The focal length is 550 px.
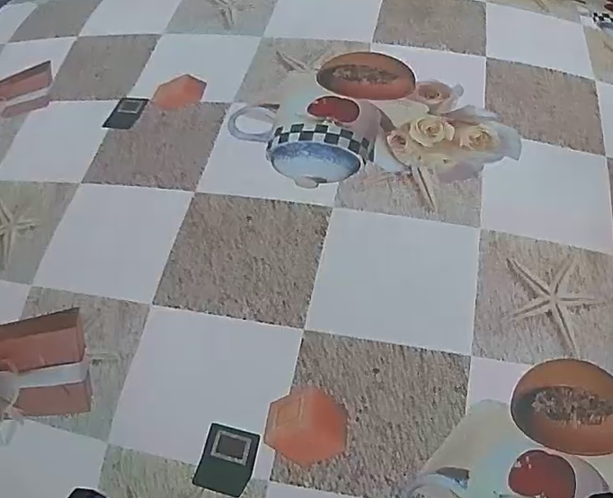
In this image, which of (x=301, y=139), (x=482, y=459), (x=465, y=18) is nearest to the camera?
(x=482, y=459)

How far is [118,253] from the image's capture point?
0.243m

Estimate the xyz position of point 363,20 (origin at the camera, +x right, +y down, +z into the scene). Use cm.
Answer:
(3.3, -14.3, 32.1)

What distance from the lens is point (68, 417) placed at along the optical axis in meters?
0.201

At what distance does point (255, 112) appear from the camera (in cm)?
28.4

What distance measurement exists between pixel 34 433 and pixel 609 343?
0.240 meters

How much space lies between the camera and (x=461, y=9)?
0.324 metres

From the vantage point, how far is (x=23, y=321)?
227 mm

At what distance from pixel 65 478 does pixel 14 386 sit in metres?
0.050

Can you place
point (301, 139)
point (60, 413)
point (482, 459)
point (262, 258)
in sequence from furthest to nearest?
1. point (301, 139)
2. point (262, 258)
3. point (60, 413)
4. point (482, 459)

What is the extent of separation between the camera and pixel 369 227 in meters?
0.239

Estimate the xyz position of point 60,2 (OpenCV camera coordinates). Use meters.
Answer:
(-0.191, -0.198, 0.372)

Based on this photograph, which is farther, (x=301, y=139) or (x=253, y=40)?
(x=253, y=40)

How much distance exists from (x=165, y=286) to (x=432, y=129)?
0.148 m

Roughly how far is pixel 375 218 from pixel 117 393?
0.431 ft

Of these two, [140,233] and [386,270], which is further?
[140,233]

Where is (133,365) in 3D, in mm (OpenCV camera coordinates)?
(-70, 45, 211)

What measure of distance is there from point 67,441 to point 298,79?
8.46 inches

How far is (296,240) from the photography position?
0.782ft

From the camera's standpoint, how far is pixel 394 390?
7.79 inches

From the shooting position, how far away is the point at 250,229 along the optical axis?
0.243 meters

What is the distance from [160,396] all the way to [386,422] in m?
0.087

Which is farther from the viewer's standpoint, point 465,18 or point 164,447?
point 465,18
